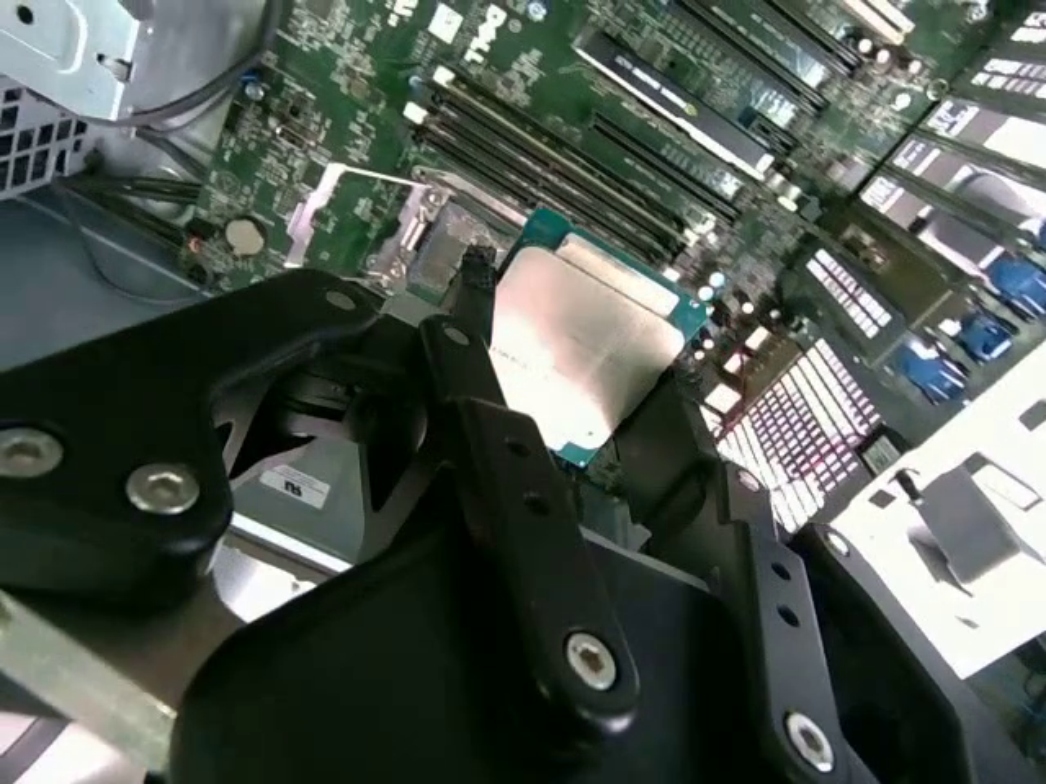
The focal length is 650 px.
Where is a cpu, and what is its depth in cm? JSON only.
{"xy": [582, 345], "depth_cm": 14.3}
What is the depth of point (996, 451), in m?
0.414
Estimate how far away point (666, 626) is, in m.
0.079
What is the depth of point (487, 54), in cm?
30.0
